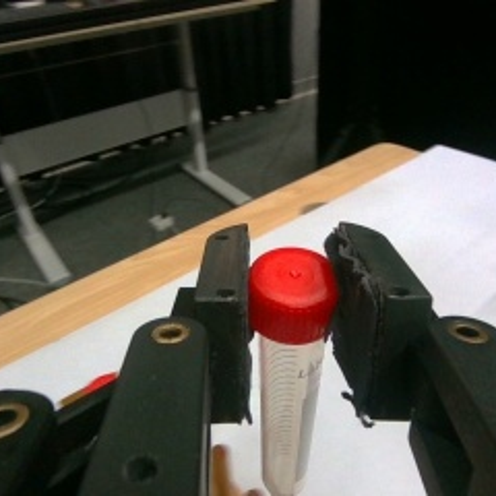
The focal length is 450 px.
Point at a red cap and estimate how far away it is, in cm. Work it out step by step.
Position in the image: (294, 290)
Opposite edges: (292, 249), (292, 344)
Apparent size = 344 - 249 = 95 px
True size: about 2.0 cm
Depth = focal length * true size / apparent size = 450 * 2.0 / 95 = 9.5 cm
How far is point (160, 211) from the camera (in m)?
1.787
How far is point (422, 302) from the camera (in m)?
0.073
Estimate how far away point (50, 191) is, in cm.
192.8
